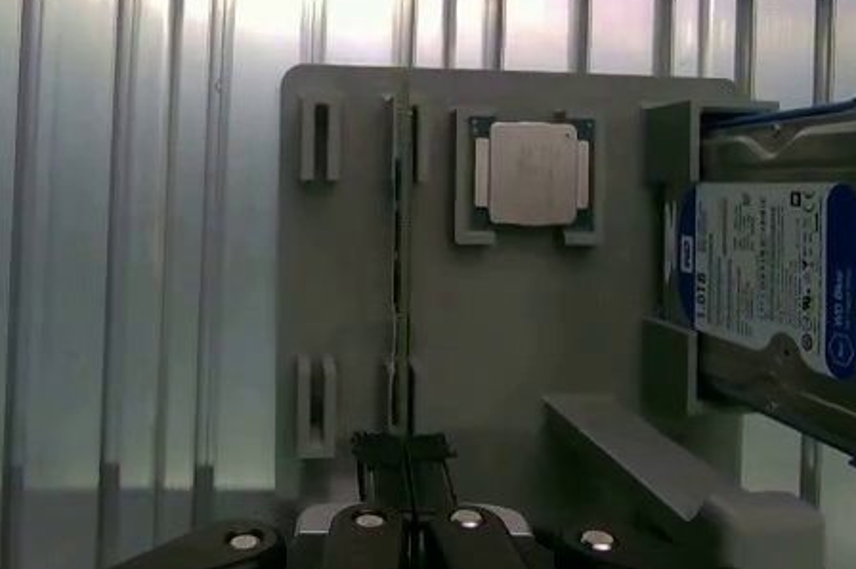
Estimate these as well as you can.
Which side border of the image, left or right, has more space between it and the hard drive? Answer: Left
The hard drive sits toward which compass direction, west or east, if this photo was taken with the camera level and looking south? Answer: West
